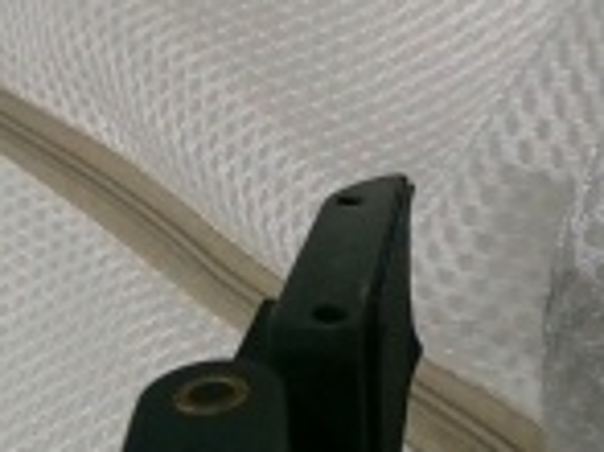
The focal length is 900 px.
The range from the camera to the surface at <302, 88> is 0.191 m.
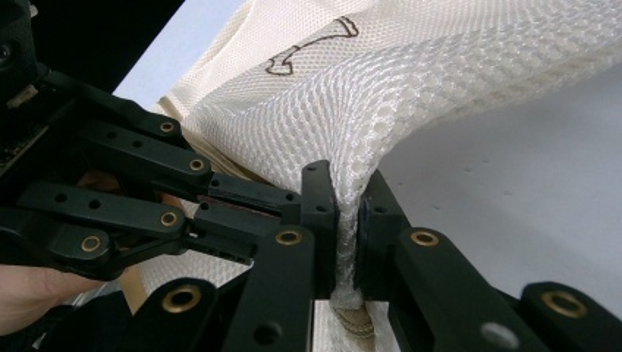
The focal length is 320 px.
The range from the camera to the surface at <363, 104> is 0.096 m.
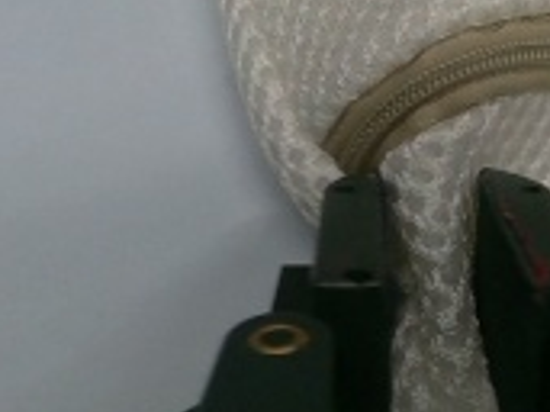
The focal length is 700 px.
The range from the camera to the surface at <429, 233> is 0.096 m.
